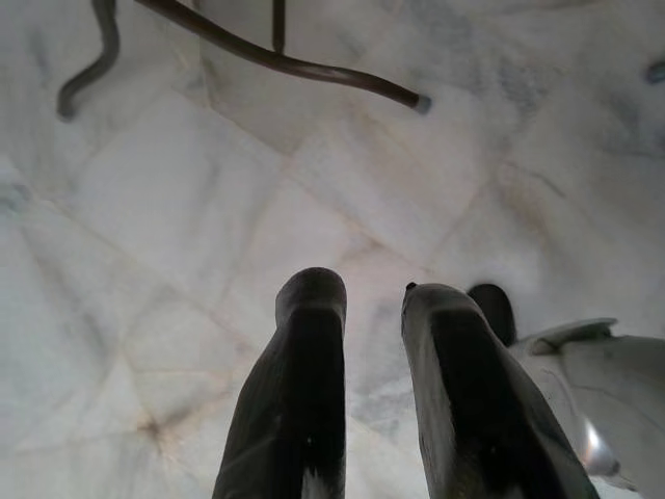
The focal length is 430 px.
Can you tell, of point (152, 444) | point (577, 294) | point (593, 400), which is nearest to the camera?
point (593, 400)

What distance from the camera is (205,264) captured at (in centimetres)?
68.1

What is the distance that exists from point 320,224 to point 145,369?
0.373 metres

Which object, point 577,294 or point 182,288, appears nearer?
point 577,294

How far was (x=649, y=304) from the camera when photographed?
0.585m

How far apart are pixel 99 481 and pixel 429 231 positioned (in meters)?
0.676

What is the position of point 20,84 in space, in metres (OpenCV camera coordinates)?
(-0.601, -0.313, 0.806)

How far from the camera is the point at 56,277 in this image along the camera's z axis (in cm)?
73.6

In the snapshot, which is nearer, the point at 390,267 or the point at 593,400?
the point at 593,400

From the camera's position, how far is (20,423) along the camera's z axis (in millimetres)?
736

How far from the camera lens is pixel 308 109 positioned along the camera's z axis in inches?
26.08

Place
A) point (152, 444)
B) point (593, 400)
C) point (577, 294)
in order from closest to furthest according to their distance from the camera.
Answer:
point (593, 400) → point (577, 294) → point (152, 444)

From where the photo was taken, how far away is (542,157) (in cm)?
61.2

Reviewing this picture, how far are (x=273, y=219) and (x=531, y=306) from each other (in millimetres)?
403

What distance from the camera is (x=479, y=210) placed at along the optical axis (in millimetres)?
622

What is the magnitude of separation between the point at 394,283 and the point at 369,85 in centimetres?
28.1

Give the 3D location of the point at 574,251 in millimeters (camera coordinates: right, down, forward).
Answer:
(341, 3, 602)

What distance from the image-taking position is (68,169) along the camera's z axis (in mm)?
760

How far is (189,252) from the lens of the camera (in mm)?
687

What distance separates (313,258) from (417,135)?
0.797ft

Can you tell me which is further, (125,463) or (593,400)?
(125,463)

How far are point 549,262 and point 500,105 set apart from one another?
0.240 metres

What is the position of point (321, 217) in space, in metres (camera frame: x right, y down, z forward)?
(-0.021, -0.048, 0.654)
